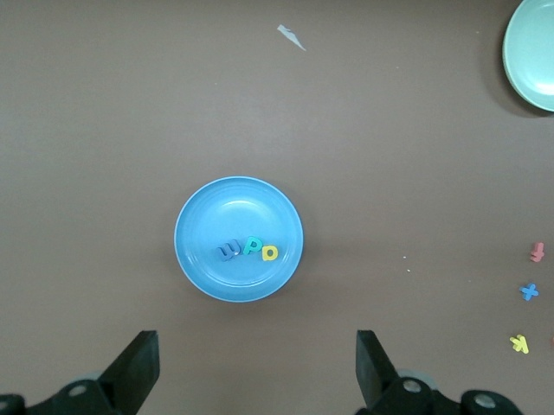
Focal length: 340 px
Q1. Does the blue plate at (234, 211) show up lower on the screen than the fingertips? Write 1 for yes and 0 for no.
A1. 0

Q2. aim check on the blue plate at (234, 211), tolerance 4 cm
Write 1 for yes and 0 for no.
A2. 0

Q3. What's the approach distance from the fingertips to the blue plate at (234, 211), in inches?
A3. 14.6

